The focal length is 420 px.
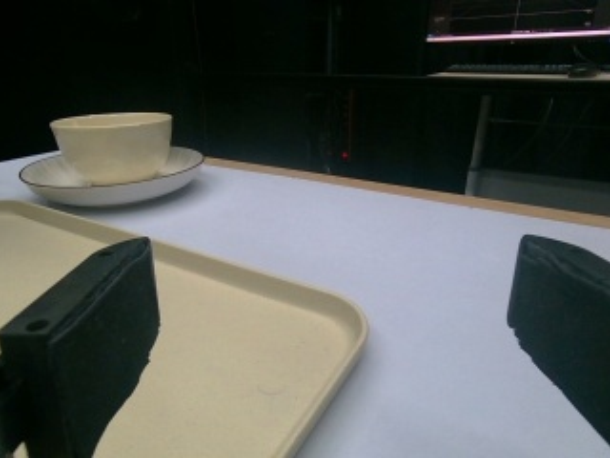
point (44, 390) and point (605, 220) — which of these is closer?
point (44, 390)

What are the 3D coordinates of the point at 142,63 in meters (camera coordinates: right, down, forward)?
(-0.428, -0.433, 1.074)

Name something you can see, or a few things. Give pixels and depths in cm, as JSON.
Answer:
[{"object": "tray", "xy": [258, 352], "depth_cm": 19.9}, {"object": "bowl", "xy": [117, 144], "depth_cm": 39.0}]

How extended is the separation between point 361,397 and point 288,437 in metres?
0.045

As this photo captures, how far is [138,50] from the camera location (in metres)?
1.062

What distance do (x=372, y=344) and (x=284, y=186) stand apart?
0.272 m

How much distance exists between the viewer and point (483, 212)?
384 millimetres

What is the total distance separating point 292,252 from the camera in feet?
0.996

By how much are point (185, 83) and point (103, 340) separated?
4.103ft

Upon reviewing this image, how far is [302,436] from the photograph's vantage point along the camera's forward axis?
146 mm

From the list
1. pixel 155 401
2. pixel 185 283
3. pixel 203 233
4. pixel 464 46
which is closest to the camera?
pixel 155 401

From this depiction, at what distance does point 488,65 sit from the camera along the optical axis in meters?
1.402

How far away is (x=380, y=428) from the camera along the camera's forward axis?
162 millimetres

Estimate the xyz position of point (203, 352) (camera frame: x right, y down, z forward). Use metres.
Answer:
(-0.049, 0.059, 0.199)

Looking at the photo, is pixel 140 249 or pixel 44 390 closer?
pixel 44 390

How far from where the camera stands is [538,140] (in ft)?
5.357

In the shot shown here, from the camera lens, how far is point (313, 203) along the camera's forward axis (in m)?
0.403

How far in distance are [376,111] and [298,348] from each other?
1.726 metres
